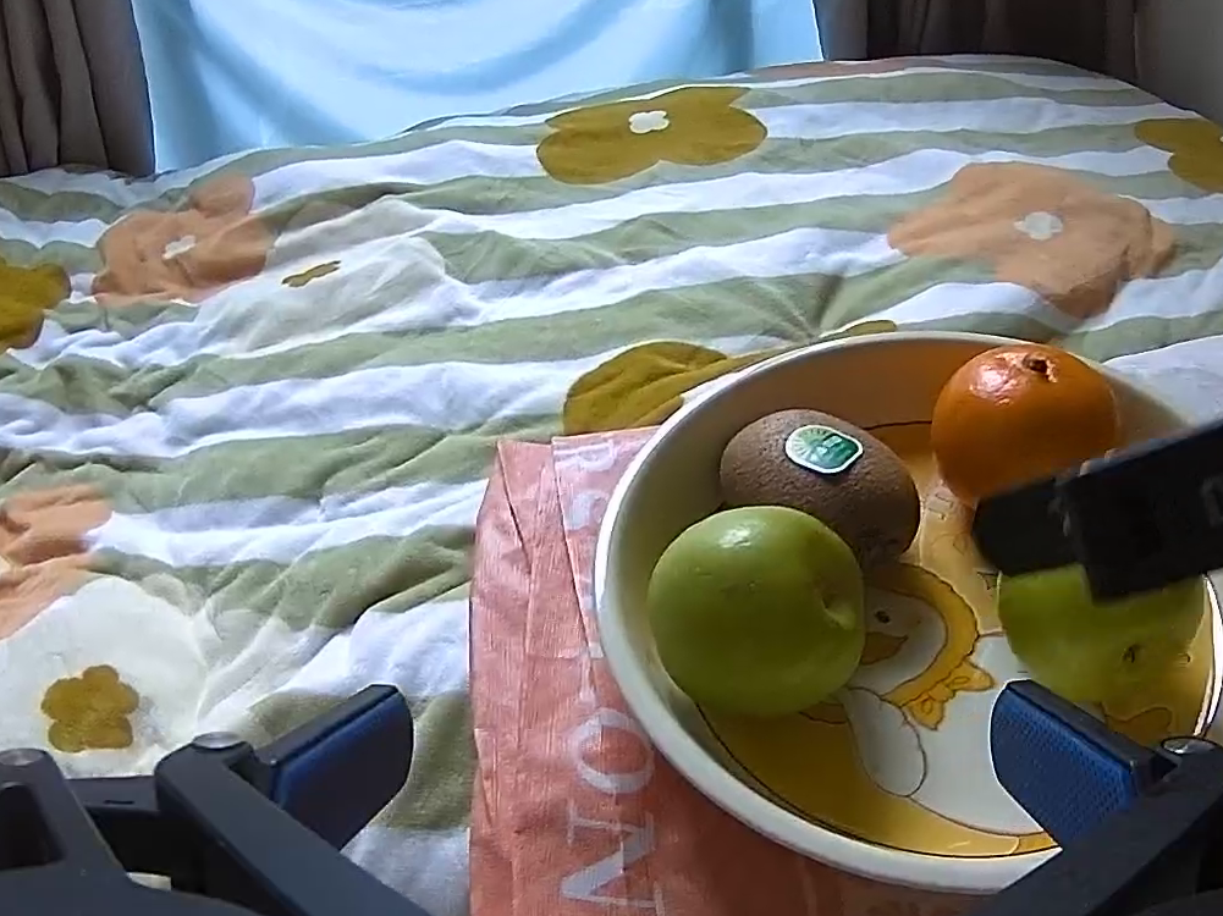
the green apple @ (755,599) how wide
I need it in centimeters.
About 5.2 cm.
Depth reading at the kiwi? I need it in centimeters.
About 24.6 cm.
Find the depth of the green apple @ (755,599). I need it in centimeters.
About 20.5 cm.
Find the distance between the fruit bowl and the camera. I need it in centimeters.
About 21.6 cm.
